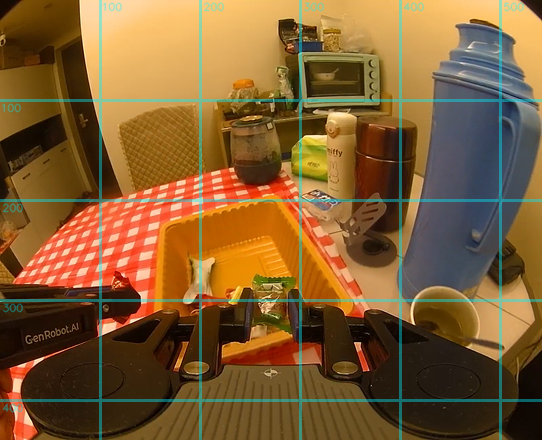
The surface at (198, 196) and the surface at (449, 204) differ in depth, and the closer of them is the surface at (449, 204).
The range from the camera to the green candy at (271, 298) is 135 mm.
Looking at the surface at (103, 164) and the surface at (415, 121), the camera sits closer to the surface at (415, 121).
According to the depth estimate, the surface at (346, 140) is 453 mm from the camera.
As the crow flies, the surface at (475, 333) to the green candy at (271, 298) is 227 mm.
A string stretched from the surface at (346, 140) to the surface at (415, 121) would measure 818 mm.
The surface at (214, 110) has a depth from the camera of 1253 mm.
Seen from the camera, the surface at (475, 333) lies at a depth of 183 mm.
